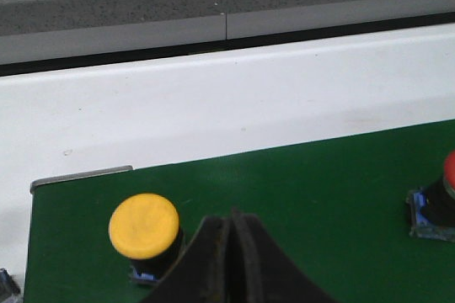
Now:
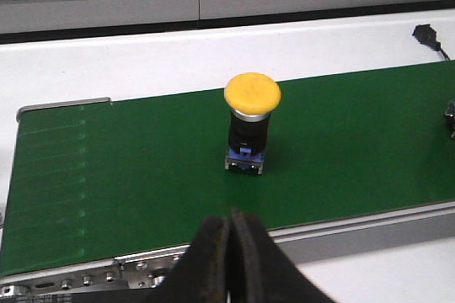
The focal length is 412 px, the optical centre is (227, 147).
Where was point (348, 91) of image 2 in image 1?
[402, 152]
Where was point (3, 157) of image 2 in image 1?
[20, 217]
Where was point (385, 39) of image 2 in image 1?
[439, 58]
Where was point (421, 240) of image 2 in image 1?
out of view
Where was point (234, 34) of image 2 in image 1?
[266, 55]
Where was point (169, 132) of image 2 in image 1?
[197, 210]
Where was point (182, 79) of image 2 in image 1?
[209, 116]
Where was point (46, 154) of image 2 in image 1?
[63, 241]
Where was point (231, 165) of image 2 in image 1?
hidden
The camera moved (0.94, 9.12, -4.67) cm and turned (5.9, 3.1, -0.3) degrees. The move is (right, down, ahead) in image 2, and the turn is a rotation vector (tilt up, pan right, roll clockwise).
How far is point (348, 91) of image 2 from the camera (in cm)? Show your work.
Match in image 1: (402, 152)
Lens distortion: small
Corrected for the turn = (402, 152) rotated by (-5.9, -3.1, 0.3) degrees = (377, 195)
Shift in y = 195 - 91 = 104 px
Pixels from centre = 195 - 147 = 48 px
Depth = (focal length × move down - pixels from centre × move ahead) / shift = (412 × 9.12 - 48 × (-4.67)) / 104 = (3757.44 - (-224.16)) / 104 = 3981.6 / 104 = 38.3 cm
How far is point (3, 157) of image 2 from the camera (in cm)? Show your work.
Match in image 1: (20, 217)
Lens distortion: small
Corrected for the turn = (20, 217) rotated by (-5.9, -3.1, 0.3) degrees = (-15, 263)
Shift in y = 263 - 157 = 106 px
Pixels from centre = 263 - 147 = 116 px
Depth = (focal length × move down - pixels from centre × move ahead) / shift = (412 × 9.12 - 116 × (-4.67)) / 106 = (3757.44 - (-541.72)) / 106 = 4299.16 / 106 = 40.6 cm
